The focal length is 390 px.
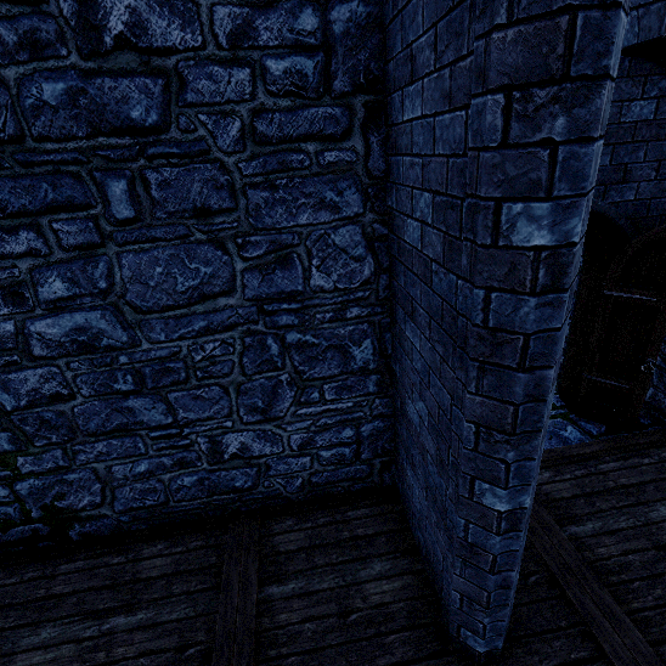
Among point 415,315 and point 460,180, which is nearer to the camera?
point 460,180

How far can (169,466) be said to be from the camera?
3964 mm

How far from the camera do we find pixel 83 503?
401 cm

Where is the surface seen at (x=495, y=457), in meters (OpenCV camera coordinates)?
(0.87, 0.67, 2.05)

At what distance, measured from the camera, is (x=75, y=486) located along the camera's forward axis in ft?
12.9

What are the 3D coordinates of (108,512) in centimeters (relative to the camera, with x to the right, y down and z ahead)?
(-237, 191, 410)

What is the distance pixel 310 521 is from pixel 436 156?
3722 mm

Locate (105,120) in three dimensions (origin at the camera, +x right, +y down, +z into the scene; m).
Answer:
(-1.55, -1.44, 2.73)

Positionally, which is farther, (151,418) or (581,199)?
(151,418)

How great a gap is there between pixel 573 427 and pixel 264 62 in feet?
17.6

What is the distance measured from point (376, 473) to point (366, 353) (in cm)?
156

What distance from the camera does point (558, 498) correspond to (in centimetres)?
412

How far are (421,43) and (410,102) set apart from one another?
312mm

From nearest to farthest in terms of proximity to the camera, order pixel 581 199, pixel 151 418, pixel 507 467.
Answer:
pixel 581 199 < pixel 507 467 < pixel 151 418

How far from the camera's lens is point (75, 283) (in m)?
3.13

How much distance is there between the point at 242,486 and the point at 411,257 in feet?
10.0

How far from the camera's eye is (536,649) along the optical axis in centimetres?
290

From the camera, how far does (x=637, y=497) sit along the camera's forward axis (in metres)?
4.02

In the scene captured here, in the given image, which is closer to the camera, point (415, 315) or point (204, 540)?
point (415, 315)

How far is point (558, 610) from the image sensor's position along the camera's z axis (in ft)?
10.3

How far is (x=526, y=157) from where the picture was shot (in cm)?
145

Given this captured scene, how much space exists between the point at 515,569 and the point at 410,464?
1.30 m

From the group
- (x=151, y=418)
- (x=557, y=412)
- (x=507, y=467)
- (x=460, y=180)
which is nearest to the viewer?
(x=460, y=180)
